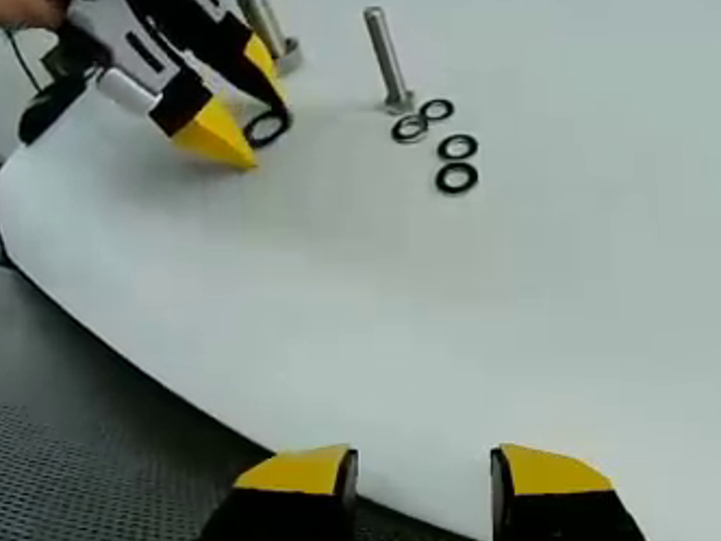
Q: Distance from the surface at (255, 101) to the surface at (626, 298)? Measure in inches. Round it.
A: 10 inches
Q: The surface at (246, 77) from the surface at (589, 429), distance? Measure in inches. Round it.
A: 10 inches
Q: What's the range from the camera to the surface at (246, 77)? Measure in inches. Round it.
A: 10 inches
